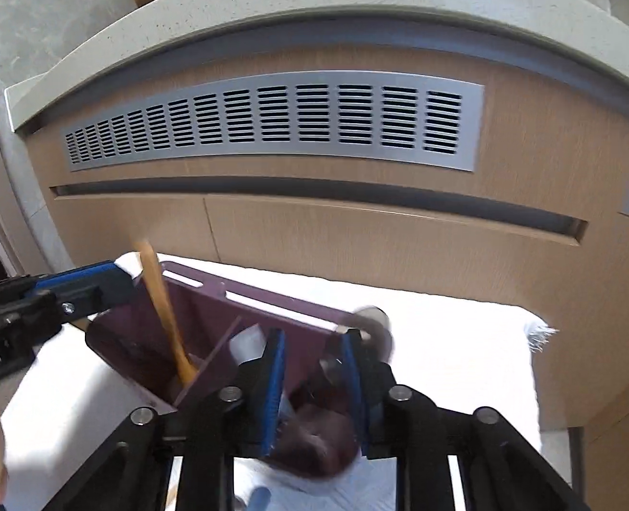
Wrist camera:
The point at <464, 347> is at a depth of 10 in.
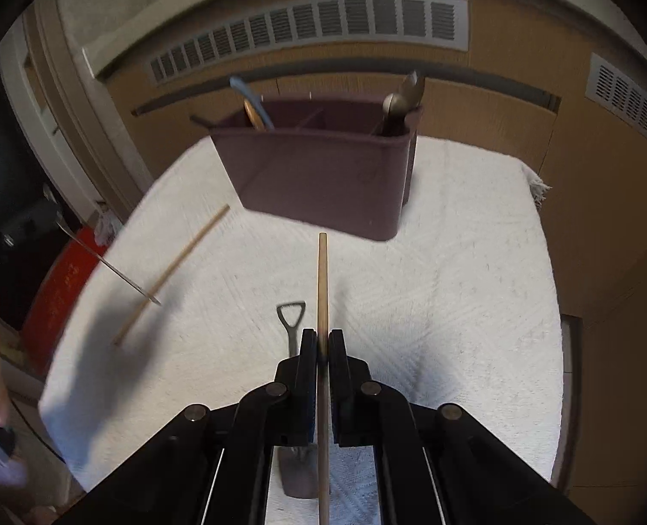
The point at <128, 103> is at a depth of 17 in.
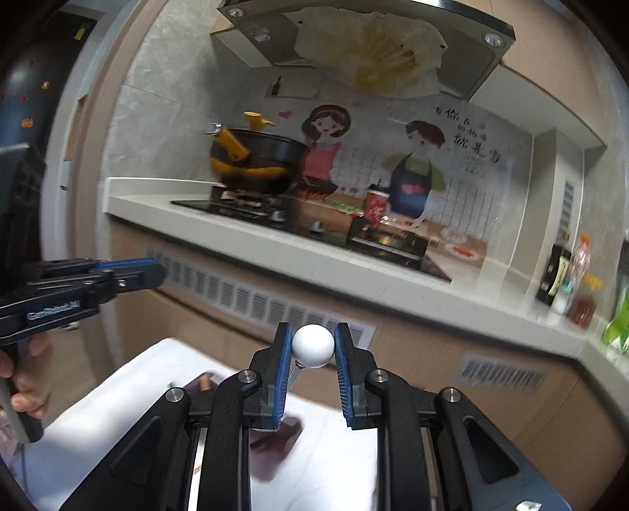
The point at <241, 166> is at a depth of 23 in.
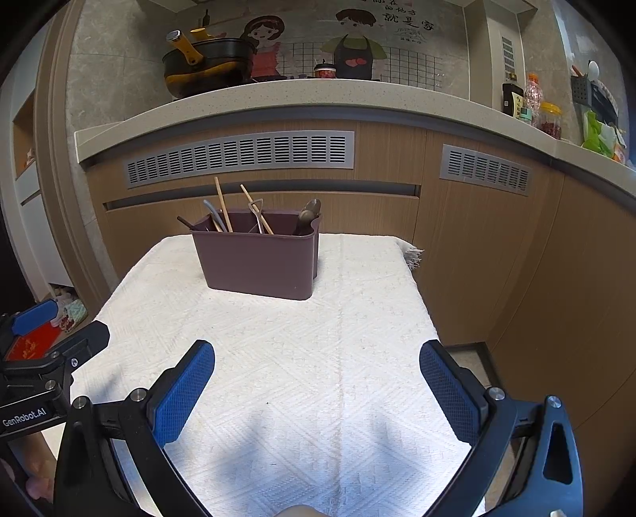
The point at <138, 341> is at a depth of 11 in.
